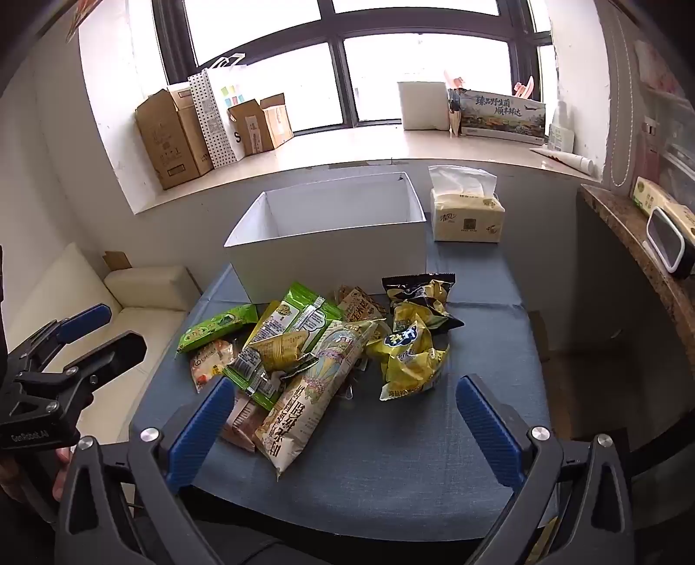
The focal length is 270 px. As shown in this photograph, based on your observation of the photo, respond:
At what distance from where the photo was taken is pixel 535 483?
0.043m

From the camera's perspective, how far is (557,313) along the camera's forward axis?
679 mm

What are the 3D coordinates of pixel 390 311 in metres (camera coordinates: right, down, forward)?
(0.068, 0.016, 0.378)

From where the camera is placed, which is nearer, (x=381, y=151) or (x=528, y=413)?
(x=528, y=413)

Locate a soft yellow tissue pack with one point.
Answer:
(467, 217)

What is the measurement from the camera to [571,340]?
74.6cm

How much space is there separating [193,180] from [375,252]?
2.715 ft

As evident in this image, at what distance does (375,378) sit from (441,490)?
15.4 centimetres

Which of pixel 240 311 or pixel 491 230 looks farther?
pixel 491 230

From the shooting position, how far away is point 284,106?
2.789 ft

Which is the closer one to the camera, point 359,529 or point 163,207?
point 359,529

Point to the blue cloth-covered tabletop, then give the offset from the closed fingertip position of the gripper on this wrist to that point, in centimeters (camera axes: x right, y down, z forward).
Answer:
[391, 469], offset (4.8, 13.4, 9.9)

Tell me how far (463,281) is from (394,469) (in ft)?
0.975

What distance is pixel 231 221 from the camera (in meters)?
0.696

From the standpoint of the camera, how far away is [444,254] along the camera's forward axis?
1.480 feet

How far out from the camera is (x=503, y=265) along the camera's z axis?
405 millimetres

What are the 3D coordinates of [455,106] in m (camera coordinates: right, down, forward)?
(0.343, -0.592, 0.603)

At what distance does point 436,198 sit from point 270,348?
38.3 cm

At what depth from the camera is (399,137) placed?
26.23 inches
